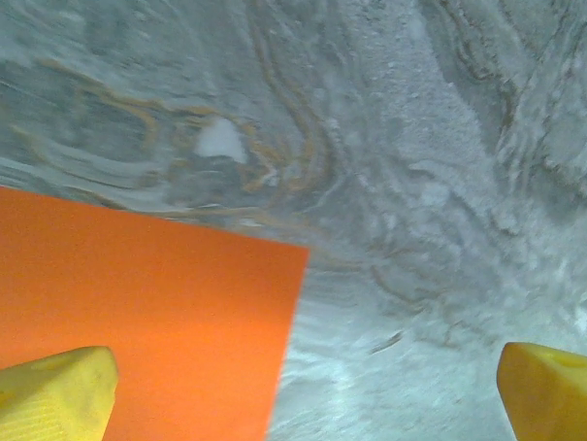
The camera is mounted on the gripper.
- Is the spot at pixel [404, 245] less than 10 centimetres from the camera? Write 1 for yes and 0 for no.
- 0
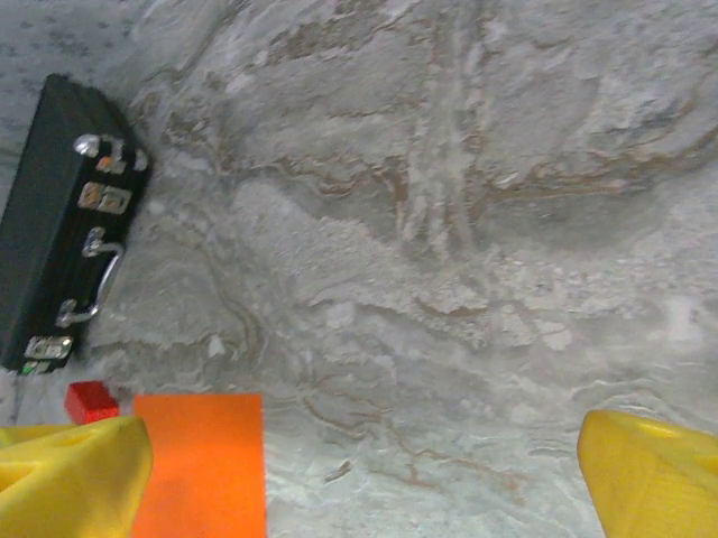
- Is the spot at pixel [552, 321] less than 9.7 centimetres from the camera? Write 1 for yes and 0 for no.
- 0
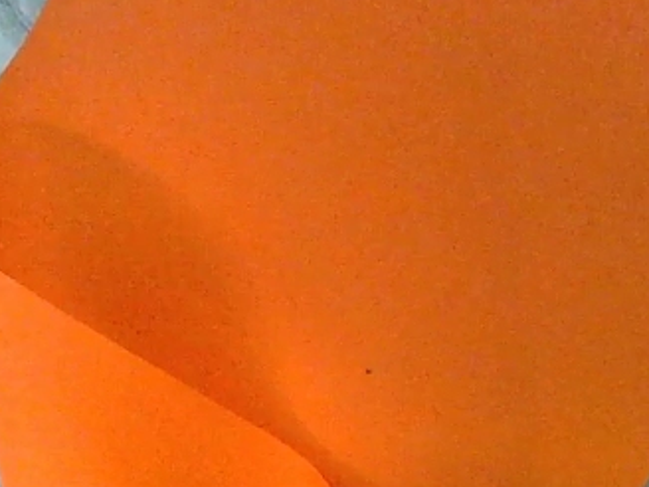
- Is the spot at pixel [266, 468] less than 6.9 centimetres from the camera? Write 1 for yes and 0 for no.
- 0
